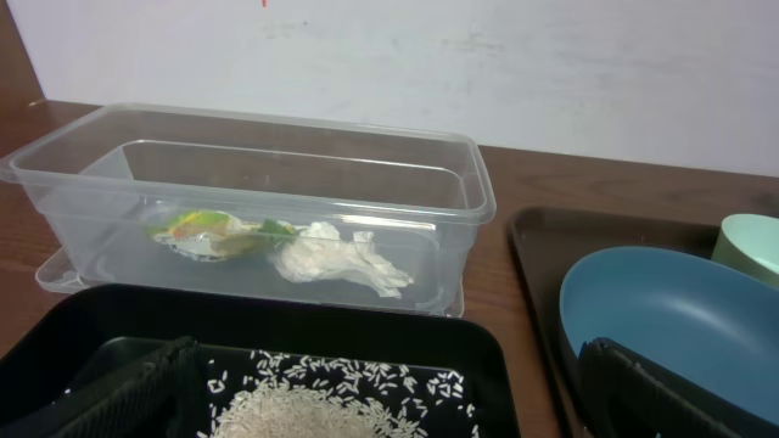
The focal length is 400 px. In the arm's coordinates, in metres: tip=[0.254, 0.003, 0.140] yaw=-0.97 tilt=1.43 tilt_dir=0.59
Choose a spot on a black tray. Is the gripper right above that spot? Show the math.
Black tray: at (115, 321)
Where the gripper would land: below the picture
Error right in the picture ~ -0.167 m
Error up in the picture ~ 0.112 m
Picture right, in the arm's axes = (cos(yaw), sin(yaw)) = (cos(-0.97), sin(-0.97)) = (0.565, -0.825)
Picture up, in the arm's axes = (-sin(yaw), cos(yaw)) = (0.825, 0.565)
Move = error right * picture right + error up * picture up = -0.167 * (0.565, -0.825) + 0.112 * (0.825, 0.565) = (-0.002, 0.201) m
Target = tip + move = (0.254, 0.003) + (-0.002, 0.201) = (0.252, 0.204) m
Length of the move = sqrt((-0.002)**2 + 0.201**2) = 0.201 m
Lined up (within 0.02 m)? 0.201 >= 0.02, so no
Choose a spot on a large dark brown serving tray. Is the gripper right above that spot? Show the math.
Large dark brown serving tray: at (555, 235)
Where the gripper would land: below the picture
Error right in the picture ~ 0.181 m
Error up in the picture ~ 0.266 m
Picture right, in the arm's axes = (cos(yaw), sin(yaw)) = (cos(-0.97), sin(-0.97)) = (0.565, -0.825)
Picture up, in the arm's axes = (-sin(yaw), cos(yaw)) = (0.825, 0.565)
Move = error right * picture right + error up * picture up = 0.181 * (0.565, -0.825) + 0.266 * (0.825, 0.565) = (0.322, 0.001) m
Target = tip + move = (0.254, 0.003) + (0.322, 0.001) = (0.576, 0.004) m
Length of the move = sqrt(0.322**2 + 0.001**2) = 0.322 m
Lined up (within 0.02 m)? 0.322 >= 0.02, so no
